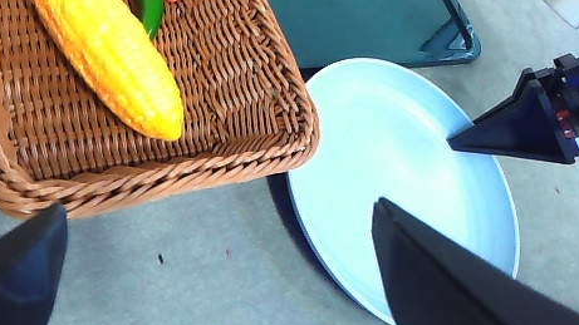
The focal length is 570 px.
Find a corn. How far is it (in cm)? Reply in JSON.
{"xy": [102, 38], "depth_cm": 31.4}
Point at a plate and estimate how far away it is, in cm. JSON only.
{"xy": [389, 122], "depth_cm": 46.8}
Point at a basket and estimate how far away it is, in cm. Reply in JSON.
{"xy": [43, 142], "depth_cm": 31.5}
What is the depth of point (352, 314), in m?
0.362
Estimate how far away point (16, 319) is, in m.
0.098
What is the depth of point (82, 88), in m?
0.343
